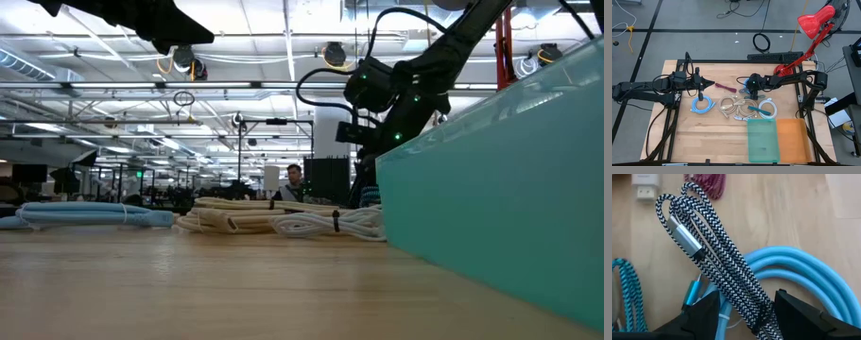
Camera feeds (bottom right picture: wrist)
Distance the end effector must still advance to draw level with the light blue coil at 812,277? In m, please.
Approximately 0.022 m.
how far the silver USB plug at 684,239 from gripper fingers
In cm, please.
About 5.2 cm.
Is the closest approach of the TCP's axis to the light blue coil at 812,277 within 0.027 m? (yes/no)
No.
